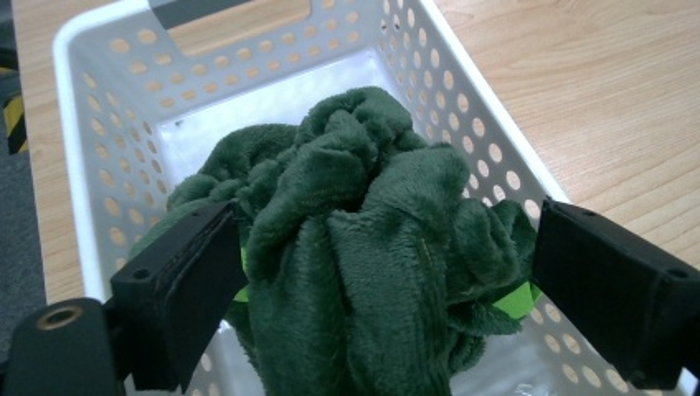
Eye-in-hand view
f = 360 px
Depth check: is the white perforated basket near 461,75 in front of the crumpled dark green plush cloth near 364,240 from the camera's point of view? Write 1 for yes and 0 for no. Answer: 0
